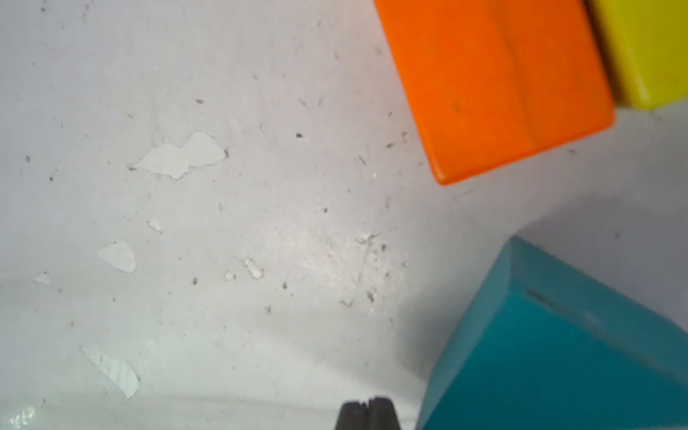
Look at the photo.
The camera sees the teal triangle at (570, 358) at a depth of 7.1 centimeters.
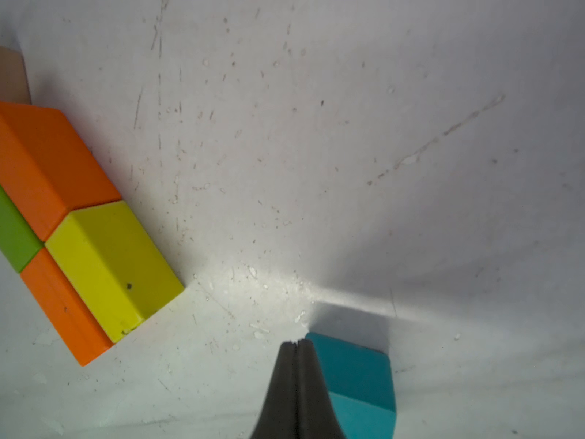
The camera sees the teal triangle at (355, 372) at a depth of 10.9 centimeters.
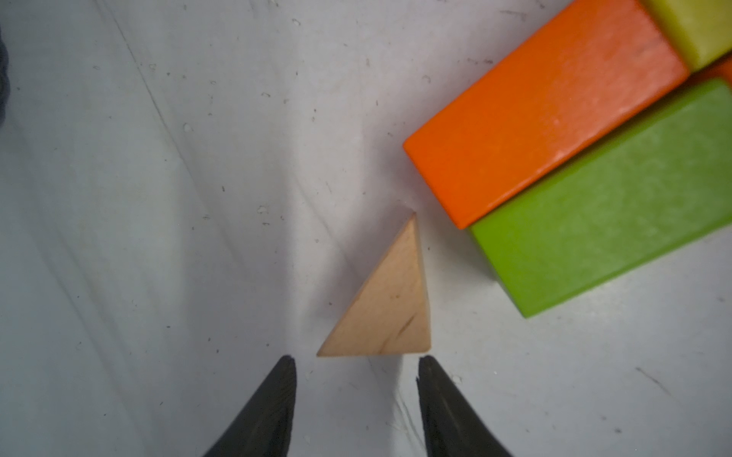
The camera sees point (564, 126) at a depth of 6.4 centimeters.
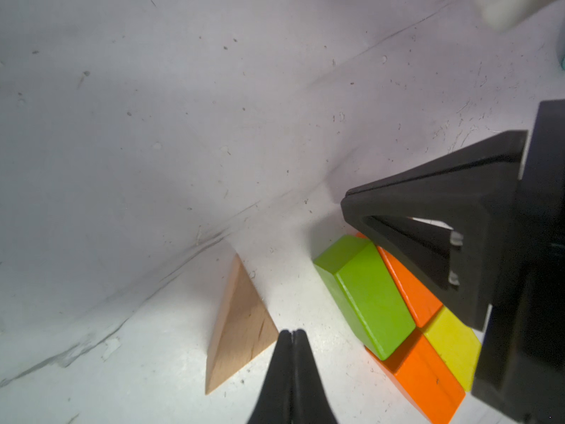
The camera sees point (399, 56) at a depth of 16.9 centimeters.
